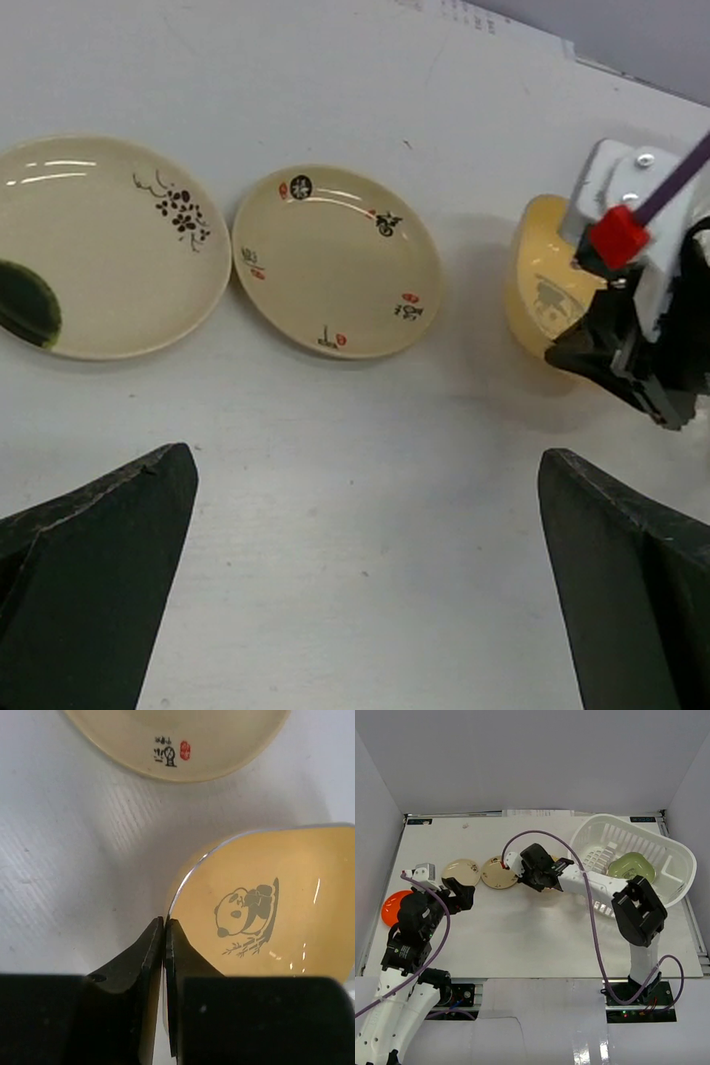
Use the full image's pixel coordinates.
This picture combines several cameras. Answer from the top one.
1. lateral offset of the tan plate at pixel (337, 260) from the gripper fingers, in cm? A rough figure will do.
3 to the left
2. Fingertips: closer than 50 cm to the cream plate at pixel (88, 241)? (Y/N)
Y
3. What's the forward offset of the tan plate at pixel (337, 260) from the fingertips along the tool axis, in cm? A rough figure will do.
27
